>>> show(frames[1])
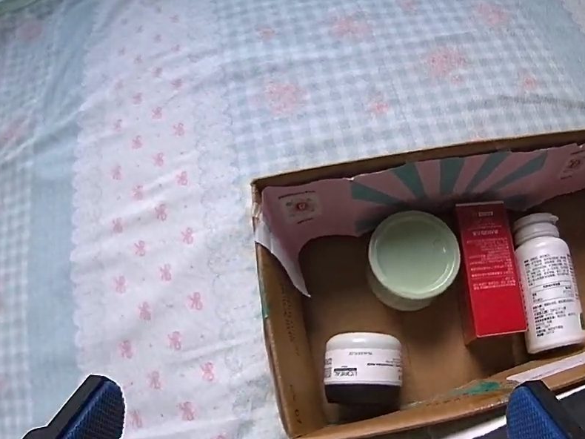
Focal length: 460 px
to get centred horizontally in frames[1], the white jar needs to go left.
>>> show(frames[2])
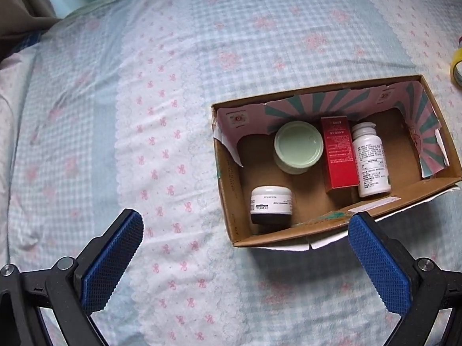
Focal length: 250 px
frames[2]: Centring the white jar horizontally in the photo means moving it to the left.
